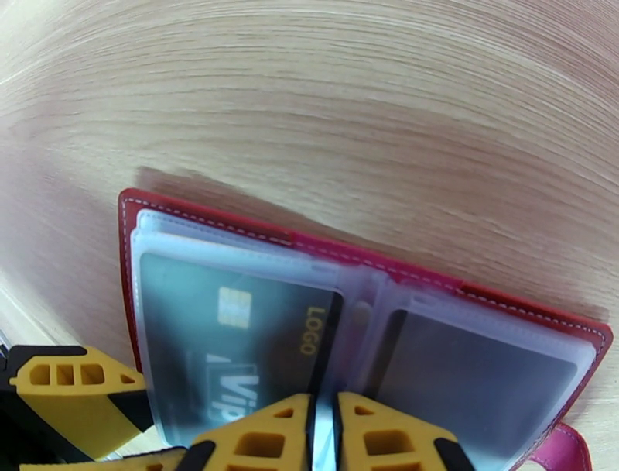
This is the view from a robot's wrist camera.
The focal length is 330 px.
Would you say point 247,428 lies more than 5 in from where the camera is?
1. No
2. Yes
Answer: 1
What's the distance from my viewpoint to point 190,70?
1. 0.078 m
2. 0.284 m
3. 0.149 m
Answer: 1
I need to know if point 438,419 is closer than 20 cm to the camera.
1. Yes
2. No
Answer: 1
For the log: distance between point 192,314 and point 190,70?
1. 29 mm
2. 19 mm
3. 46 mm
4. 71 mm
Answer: 4
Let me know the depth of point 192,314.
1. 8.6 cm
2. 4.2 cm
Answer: 1
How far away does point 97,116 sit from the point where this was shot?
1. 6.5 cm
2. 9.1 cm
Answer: 2
